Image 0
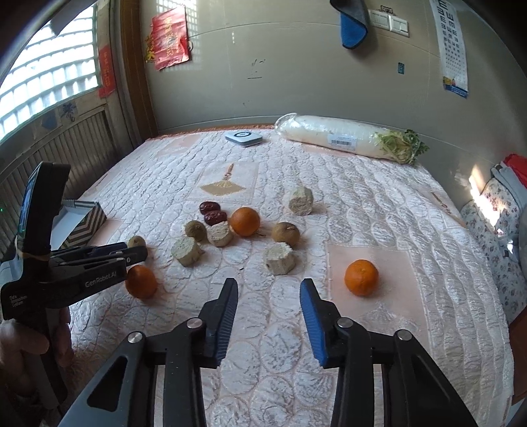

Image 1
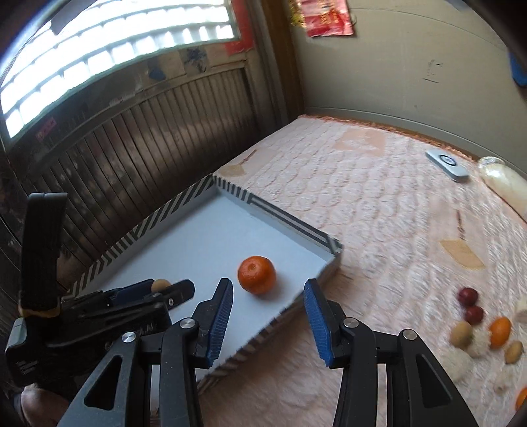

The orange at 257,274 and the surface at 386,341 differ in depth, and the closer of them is the surface at 386,341.
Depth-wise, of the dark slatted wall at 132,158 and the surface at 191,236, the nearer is the surface at 191,236.
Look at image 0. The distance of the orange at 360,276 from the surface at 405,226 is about 13.1 cm.
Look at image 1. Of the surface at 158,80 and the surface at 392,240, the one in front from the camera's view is the surface at 392,240.
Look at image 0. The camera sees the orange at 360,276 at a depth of 15.5 cm.
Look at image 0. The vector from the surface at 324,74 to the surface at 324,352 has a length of 80.6 cm.
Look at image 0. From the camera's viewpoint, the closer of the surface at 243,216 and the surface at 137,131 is the surface at 243,216.
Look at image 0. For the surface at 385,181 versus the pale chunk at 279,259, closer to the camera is the pale chunk at 279,259.
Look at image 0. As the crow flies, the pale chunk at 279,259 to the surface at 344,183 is 19.1 cm.
